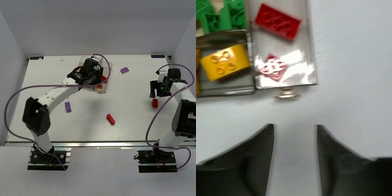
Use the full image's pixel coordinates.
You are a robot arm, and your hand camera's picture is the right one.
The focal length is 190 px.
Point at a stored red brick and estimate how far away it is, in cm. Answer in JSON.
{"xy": [278, 20], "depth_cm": 28.2}
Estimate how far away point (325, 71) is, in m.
0.316
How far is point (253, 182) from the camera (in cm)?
8.4
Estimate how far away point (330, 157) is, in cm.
8.3
